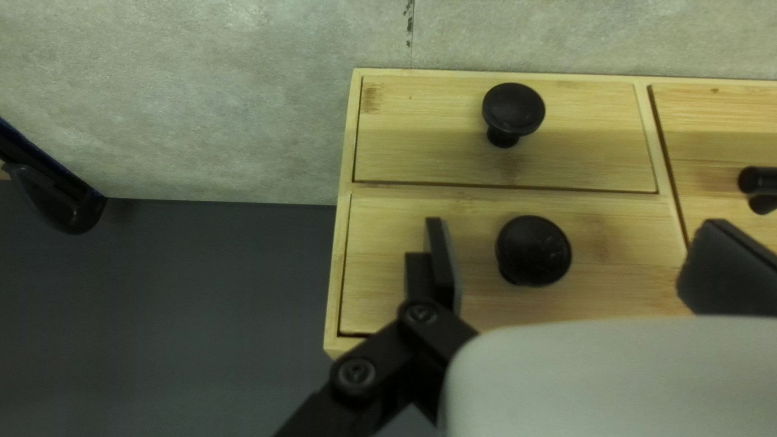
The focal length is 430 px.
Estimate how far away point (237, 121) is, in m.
0.315
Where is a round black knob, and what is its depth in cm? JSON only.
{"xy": [514, 105], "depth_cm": 21.0}
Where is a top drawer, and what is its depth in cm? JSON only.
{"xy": [422, 143], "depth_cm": 22.4}
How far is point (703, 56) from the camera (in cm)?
23.8
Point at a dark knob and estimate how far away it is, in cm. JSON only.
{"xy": [756, 176], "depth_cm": 18.9}
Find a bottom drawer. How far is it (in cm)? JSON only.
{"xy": [621, 226], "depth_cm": 20.7}
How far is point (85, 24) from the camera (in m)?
0.237
